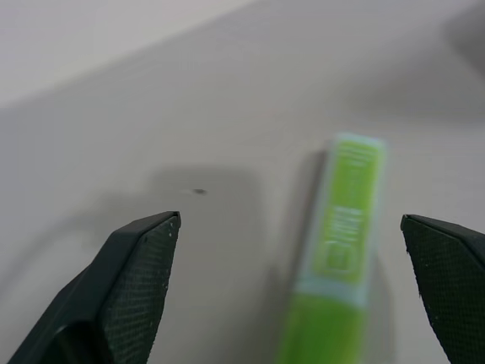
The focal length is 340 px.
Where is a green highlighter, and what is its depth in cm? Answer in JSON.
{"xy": [319, 356], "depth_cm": 9.8}
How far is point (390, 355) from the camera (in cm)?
10.5
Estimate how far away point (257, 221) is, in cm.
13.4
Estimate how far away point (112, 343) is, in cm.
6.0
